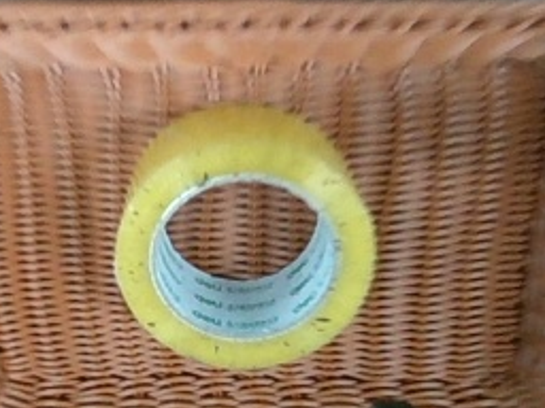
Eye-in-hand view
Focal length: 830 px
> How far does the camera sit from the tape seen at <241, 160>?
34.3 centimeters
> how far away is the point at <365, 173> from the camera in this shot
40.5 centimeters
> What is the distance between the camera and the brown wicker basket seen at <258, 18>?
30.7 centimeters
